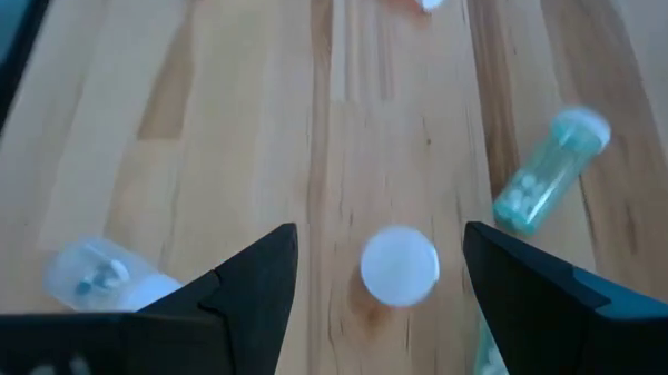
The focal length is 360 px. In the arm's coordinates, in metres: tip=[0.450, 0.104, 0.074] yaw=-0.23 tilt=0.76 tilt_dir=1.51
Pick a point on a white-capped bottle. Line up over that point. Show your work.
White-capped bottle: pixel (400, 266)
Where the gripper would land: (390, 248)
Error right in the image: about 0.004 m
Error up in the image: about -0.006 m
Image right, in the arm's axes = (cos(yaw), sin(yaw)) = (cos(-0.23), sin(-0.23)) = (0.974, -0.228)
Image up, in the arm's axes = (-sin(yaw), cos(yaw)) = (0.228, 0.974)
Move = error right * image right + error up * image up = 0.004 * (0.974, -0.228) + (-0.006) * (0.228, 0.974) = (0.003, -0.007) m
Target = tip + move = (0.450, 0.104) + (0.003, -0.007) = (0.453, 0.097) m
Length of the move = sqrt(0.003^2 + (-0.007)^2) = 0.008 m
Lined up to begin with (within 0.02 m)? 0.008 < 0.02, so yes
